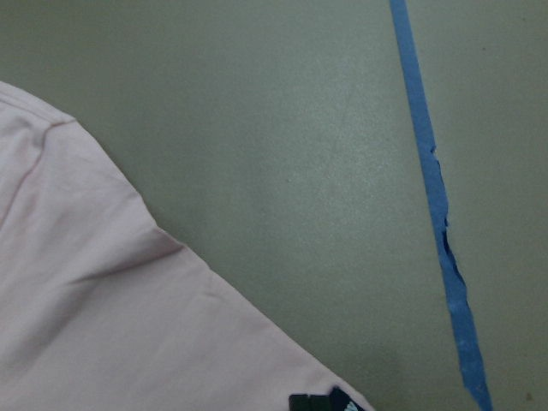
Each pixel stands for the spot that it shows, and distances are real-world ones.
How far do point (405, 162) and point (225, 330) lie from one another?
12.5 cm

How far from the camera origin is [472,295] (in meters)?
0.182

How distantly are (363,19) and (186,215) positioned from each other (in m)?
0.166

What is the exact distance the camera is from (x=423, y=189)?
0.668 ft

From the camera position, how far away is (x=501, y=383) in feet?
0.551

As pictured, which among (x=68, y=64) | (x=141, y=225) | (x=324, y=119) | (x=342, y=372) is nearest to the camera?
(x=342, y=372)

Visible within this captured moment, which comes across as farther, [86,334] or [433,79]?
[433,79]

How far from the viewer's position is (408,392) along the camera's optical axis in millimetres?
168

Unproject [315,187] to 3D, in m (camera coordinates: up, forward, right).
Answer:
(0.008, 0.206, 0.021)

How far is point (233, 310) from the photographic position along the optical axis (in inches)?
7.18

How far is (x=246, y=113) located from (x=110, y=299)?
0.396 feet

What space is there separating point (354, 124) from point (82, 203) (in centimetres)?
15.0

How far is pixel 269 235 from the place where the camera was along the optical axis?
0.197 m

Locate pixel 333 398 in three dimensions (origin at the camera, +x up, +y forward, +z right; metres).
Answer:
(-0.081, 0.164, 0.024)

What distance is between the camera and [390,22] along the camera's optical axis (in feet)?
0.815

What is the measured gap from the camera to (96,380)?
0.562 ft

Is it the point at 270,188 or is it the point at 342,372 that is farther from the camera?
the point at 270,188

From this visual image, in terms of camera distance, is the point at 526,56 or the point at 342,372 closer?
the point at 342,372

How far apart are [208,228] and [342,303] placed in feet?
0.244

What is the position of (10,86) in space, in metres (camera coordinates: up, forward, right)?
(0.071, 0.236, -0.158)

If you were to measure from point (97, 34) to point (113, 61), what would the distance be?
0.086ft

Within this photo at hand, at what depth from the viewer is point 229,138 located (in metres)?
0.219

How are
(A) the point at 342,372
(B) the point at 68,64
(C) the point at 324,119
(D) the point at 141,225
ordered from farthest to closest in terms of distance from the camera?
(B) the point at 68,64 → (C) the point at 324,119 → (D) the point at 141,225 → (A) the point at 342,372
